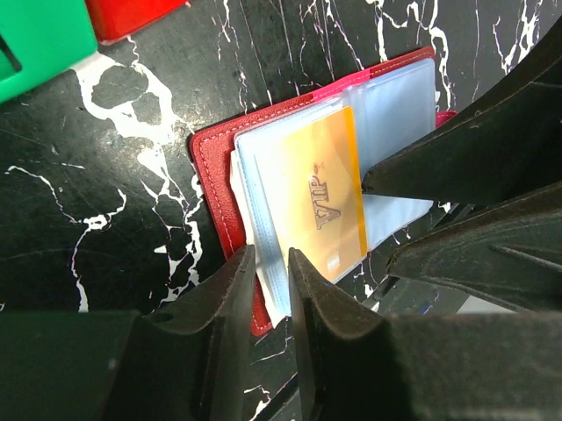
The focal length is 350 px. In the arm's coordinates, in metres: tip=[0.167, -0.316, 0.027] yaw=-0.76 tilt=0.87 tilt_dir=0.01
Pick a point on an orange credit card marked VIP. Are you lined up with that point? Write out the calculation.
Orange credit card marked VIP: pixel (320, 189)
Spot straight below the gripper: (266, 253)
Gap right in the image ≈ 0.030 m
Gap up in the image ≈ 0.025 m
Image right, in the arm's axes = (cos(yaw), sin(yaw)) = (cos(-0.76), sin(-0.76)) = (0.725, -0.689)
Image up, in the arm's axes = (-sin(yaw), cos(yaw)) = (0.689, 0.725)
Move = gap right × image right + gap up × image up = 0.030 × (0.725, -0.689) + 0.025 × (0.689, 0.725) = (0.039, -0.003) m
Target = tip + move = (0.167, -0.316) + (0.039, -0.003) = (0.206, -0.319) m
Distance to move = √(0.039² + (-0.003)²) = 0.039 m
Lined up (within 0.02 m)? 0.039 ≥ 0.02, so no
